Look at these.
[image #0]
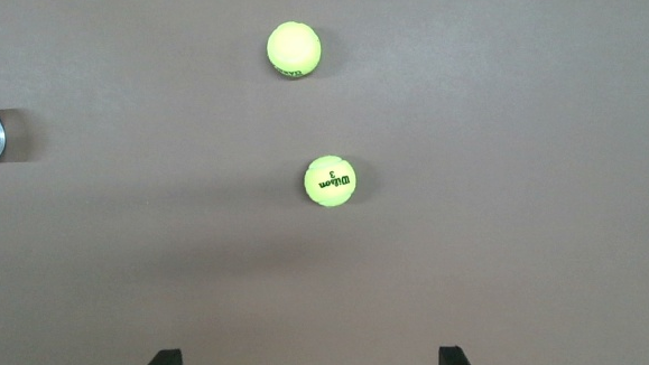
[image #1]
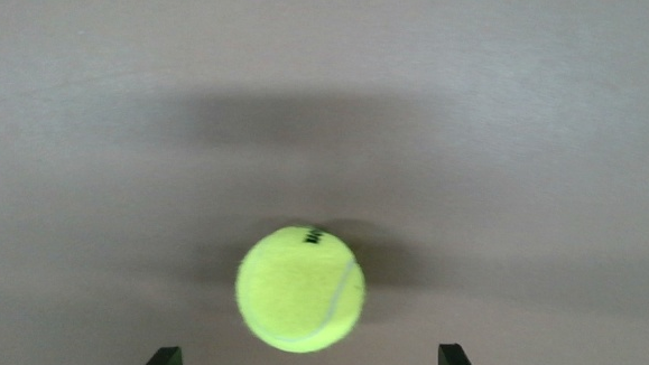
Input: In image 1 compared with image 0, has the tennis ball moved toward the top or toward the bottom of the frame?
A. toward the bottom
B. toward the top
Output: A
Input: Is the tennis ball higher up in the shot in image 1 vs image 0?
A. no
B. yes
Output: A
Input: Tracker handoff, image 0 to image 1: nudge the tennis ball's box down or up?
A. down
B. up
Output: A
